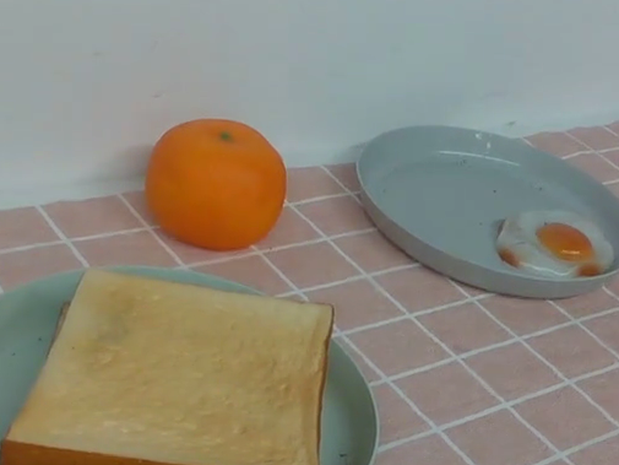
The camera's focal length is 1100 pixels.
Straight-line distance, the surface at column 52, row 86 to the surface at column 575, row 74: 17 inches.
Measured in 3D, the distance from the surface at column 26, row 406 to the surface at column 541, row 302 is 13 inches.
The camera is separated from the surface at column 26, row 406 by 16 inches.
